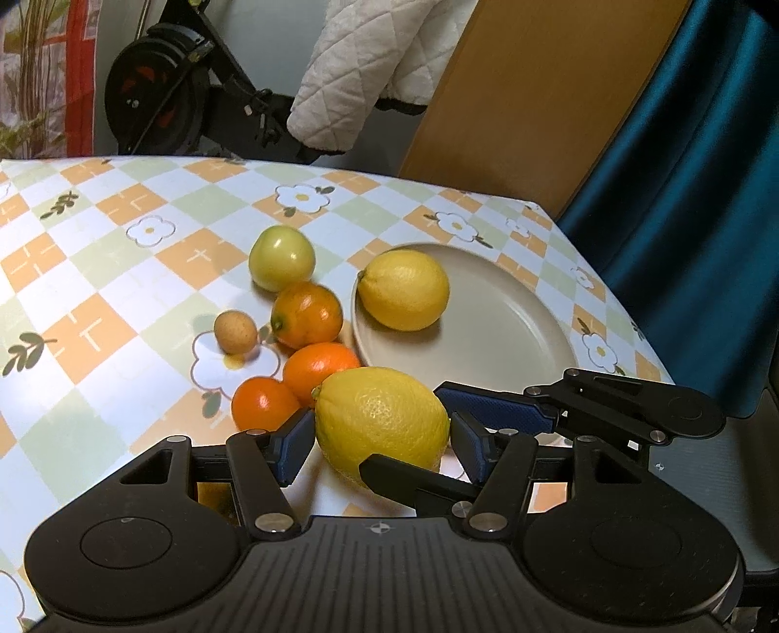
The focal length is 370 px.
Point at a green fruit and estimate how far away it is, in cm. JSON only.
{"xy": [281, 257], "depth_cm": 22.7}
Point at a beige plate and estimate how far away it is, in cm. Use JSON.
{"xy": [501, 331], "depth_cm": 29.8}
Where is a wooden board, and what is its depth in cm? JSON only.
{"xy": [526, 98], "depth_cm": 46.9}
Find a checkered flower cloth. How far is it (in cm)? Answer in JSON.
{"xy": [98, 272], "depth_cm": 20.6}
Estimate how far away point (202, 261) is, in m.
0.248
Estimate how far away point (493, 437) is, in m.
0.107
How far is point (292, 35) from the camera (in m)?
0.884
